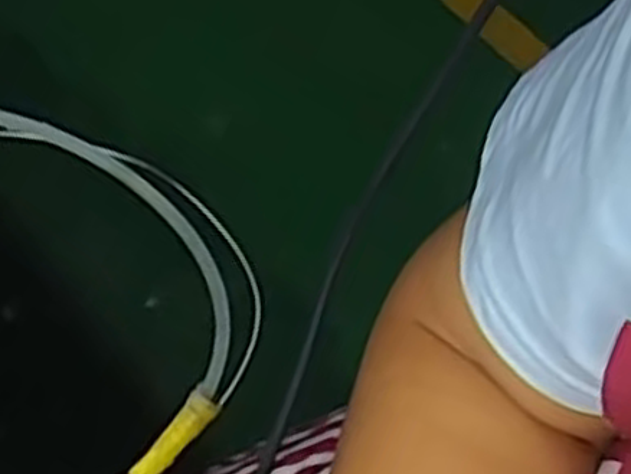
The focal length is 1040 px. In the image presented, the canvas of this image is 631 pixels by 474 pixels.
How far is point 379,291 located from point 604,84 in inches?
40.80

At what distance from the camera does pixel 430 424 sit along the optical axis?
324 mm

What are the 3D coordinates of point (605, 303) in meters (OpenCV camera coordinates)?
(0.073, 0.017, 0.264)

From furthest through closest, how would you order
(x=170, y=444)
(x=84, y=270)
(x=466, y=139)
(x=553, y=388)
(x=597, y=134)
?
(x=466, y=139) → (x=84, y=270) → (x=170, y=444) → (x=553, y=388) → (x=597, y=134)

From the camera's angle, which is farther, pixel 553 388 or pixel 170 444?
pixel 170 444

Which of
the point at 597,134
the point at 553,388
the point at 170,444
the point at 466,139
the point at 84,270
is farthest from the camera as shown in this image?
the point at 466,139

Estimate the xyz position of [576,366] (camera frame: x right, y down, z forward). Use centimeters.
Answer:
(7.1, 3.5, 28.4)

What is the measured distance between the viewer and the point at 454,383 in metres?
0.330

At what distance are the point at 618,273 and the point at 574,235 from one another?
0.016 metres

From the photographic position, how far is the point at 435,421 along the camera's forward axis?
323 millimetres

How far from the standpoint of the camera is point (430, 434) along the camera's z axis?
0.322 metres

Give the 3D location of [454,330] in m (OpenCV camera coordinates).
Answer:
(0.045, 0.030, 0.338)

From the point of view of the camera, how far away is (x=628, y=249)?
252 millimetres

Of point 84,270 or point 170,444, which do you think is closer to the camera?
point 170,444

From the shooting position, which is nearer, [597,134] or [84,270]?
[597,134]

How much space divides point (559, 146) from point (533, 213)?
19mm

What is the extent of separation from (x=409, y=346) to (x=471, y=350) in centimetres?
2.2

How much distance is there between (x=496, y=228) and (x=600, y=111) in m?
0.054

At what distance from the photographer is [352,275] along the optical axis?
4.276 ft

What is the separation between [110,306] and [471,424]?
0.902 meters

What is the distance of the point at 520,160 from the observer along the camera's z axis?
1.012 ft

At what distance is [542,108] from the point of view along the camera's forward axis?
1.020 feet

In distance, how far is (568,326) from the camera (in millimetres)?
279
